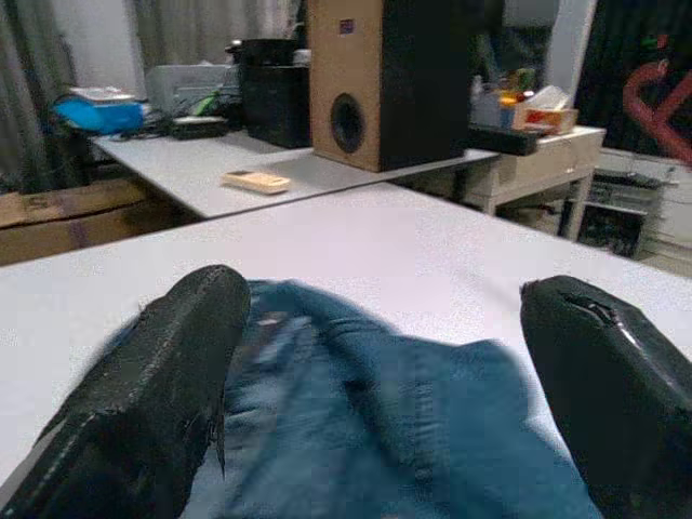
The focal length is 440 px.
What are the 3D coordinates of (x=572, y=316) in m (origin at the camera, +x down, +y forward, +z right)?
(0.010, 0.078, 0.040)

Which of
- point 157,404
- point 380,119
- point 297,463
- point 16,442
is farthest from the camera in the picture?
point 380,119

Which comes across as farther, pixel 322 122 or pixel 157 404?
pixel 322 122

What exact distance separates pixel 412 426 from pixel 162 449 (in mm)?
156

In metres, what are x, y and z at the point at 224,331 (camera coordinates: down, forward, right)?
(0.014, 0.086, -0.025)

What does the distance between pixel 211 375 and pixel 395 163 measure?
0.792 meters

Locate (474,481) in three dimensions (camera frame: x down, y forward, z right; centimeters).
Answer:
(9.3, 18.3, 5.2)

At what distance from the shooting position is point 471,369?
269 mm

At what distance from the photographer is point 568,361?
0.080m

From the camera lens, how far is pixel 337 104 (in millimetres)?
857

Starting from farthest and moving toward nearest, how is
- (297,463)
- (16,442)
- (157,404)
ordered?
(16,442) > (297,463) > (157,404)

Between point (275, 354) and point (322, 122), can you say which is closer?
point (275, 354)

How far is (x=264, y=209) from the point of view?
65.1 cm

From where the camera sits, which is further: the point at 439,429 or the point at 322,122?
the point at 322,122

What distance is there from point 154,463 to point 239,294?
0.134ft

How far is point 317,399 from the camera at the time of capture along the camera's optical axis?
205 mm

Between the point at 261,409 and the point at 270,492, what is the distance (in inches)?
1.73

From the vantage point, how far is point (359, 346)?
231 mm

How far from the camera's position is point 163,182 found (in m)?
0.760

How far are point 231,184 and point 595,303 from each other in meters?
0.721

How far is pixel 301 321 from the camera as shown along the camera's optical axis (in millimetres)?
254

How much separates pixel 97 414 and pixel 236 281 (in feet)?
0.145

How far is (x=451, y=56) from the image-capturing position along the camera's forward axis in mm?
827
